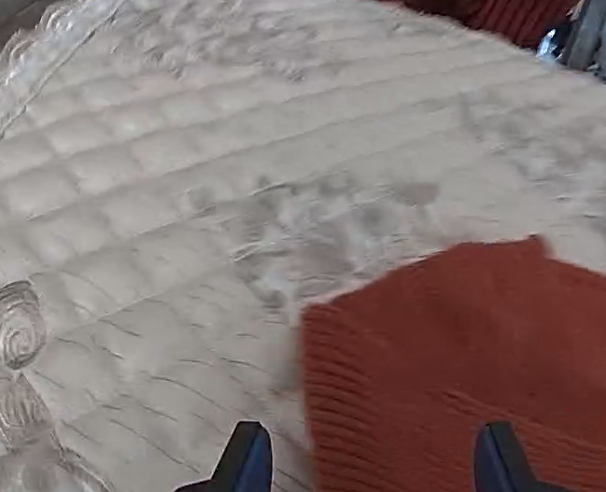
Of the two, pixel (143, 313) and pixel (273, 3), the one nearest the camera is pixel (143, 313).
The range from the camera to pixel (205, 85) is 12 inches.
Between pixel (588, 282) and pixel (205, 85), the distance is 9 inches.
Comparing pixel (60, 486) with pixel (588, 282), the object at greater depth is pixel (588, 282).
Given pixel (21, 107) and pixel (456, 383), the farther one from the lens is pixel (21, 107).
